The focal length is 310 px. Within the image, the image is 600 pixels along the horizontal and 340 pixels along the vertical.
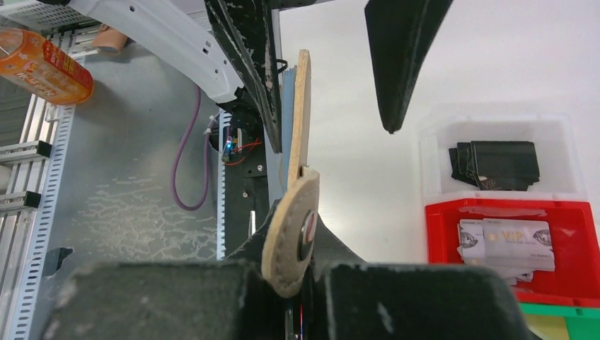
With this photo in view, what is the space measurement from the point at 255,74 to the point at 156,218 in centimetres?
49.2

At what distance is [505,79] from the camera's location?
1.687ft

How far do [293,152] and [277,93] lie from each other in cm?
4.6

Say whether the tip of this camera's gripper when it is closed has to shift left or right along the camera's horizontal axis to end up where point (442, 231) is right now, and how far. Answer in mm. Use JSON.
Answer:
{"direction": "right", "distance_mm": 198}

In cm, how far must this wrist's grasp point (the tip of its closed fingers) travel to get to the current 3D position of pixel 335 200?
35.8

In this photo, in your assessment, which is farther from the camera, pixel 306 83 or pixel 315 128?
pixel 315 128

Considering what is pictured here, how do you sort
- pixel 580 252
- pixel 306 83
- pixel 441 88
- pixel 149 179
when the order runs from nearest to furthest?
pixel 306 83 → pixel 580 252 → pixel 441 88 → pixel 149 179

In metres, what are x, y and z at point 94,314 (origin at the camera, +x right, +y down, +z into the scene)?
(-0.021, 0.015, 0.031)

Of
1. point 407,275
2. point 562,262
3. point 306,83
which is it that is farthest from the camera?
point 562,262

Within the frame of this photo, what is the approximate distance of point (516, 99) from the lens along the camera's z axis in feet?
1.639

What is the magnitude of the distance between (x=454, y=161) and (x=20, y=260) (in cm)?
79.2

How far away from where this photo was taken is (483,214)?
0.434 m

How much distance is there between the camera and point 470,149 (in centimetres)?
47.6

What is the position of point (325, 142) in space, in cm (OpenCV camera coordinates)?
(4.6, -5.1, 53.6)

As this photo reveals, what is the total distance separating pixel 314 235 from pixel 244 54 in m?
0.079

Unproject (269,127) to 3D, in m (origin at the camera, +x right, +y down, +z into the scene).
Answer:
(-0.014, -0.022, 0.150)

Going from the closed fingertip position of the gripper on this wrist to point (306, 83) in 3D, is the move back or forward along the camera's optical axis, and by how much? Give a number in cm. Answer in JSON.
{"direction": "back", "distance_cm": 4.5}

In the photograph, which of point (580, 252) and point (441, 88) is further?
point (441, 88)

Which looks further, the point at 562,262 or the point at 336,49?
the point at 336,49

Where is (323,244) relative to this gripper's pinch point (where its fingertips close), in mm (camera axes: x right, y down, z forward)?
(9, 5, -59)

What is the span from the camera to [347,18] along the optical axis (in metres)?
0.613

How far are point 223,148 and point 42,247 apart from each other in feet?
1.266

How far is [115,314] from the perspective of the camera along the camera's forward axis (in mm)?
31

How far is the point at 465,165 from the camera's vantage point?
1.552ft

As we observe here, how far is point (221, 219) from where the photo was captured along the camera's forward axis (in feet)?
1.708

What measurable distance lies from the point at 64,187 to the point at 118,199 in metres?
0.130

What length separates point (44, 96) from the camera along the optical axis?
24.20 inches
